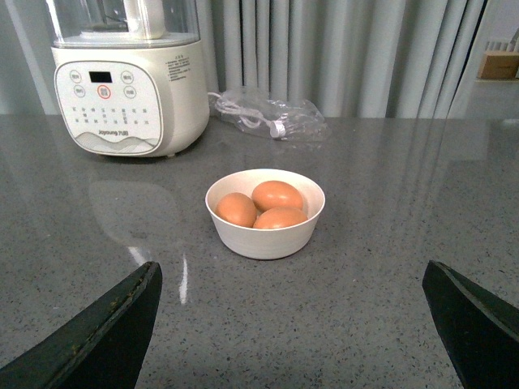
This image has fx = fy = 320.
Operator: How far apart sideways are the gripper tips and the egg bowl near (255, 243), and in what direction? [centimetres] Reply in plain English.
Robot: The side offset from the fingertips to the egg bowl near (255, 243) works out to 1.3cm to the left.
Operator: The egg bowl near (255, 243) is how far from the camera? [centimetres] Reply in plain English.
Robot: From the lens, the egg bowl near (255, 243) is about 28.4cm away.
Operator: Distance between end-effector fingertips and the smooth orange-brown egg near (280, 216)? [centimetres] Reply in plain English.
Robot: Measured at the fingertips, my distance to the smooth orange-brown egg near (280, 216) is 19.2cm.
